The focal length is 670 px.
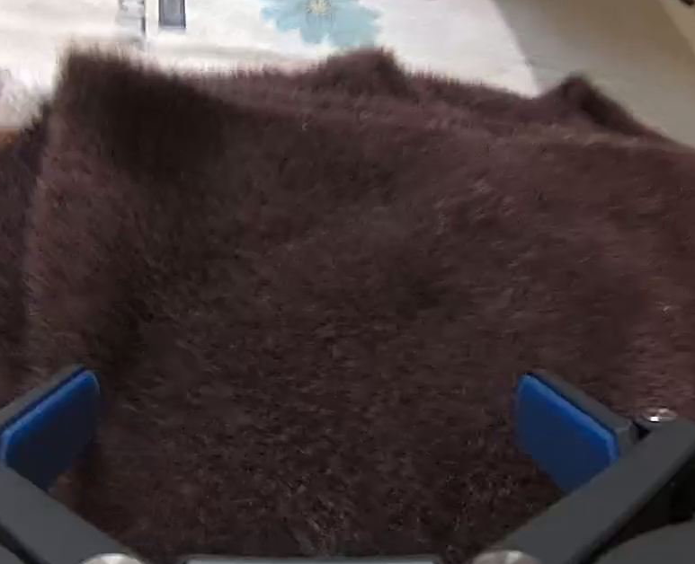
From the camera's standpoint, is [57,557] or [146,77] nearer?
[57,557]

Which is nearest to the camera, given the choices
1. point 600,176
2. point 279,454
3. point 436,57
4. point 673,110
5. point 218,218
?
point 279,454

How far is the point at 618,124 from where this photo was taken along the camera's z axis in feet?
1.144

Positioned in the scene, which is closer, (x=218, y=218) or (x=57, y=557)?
(x=57, y=557)

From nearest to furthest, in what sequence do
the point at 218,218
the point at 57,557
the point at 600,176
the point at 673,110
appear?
the point at 57,557 < the point at 218,218 < the point at 600,176 < the point at 673,110

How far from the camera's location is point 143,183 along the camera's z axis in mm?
194

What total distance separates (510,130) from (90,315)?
19.4 centimetres

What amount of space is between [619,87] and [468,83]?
16.1cm

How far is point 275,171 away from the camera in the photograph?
220 mm

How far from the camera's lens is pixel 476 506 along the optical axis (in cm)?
18.5

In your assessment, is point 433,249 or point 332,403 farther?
point 433,249

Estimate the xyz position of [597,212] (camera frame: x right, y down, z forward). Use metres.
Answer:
(0.104, -0.027, 0.264)

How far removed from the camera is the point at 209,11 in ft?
0.996

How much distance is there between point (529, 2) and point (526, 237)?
0.267 m

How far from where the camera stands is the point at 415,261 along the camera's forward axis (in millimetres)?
222

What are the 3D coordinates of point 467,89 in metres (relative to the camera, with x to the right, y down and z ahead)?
(0.061, -0.095, 0.320)

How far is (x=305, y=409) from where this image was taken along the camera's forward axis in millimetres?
182

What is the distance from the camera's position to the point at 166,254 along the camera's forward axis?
188mm

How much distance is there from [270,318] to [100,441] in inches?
2.51

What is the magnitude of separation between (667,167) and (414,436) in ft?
0.661

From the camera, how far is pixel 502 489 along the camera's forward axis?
0.190 metres

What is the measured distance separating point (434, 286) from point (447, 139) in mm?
68

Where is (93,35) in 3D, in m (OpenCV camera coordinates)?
(-0.111, -0.107, 0.266)
